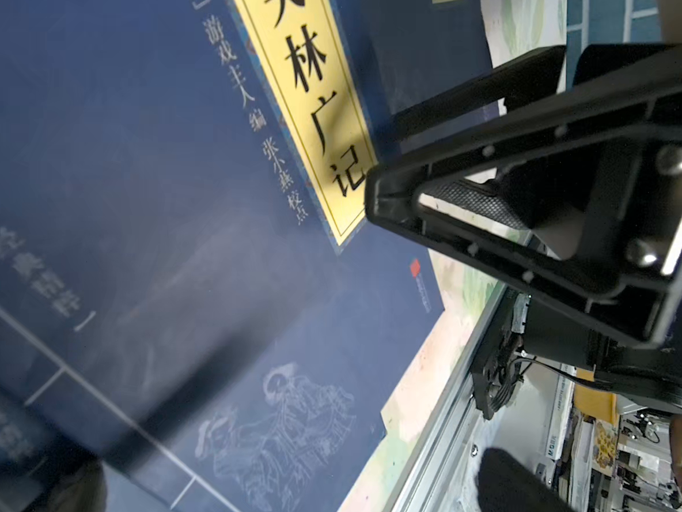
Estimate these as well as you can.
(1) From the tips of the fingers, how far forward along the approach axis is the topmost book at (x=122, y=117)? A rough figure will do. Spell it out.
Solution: twenty-five millimetres
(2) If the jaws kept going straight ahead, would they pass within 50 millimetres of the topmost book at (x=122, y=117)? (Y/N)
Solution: N
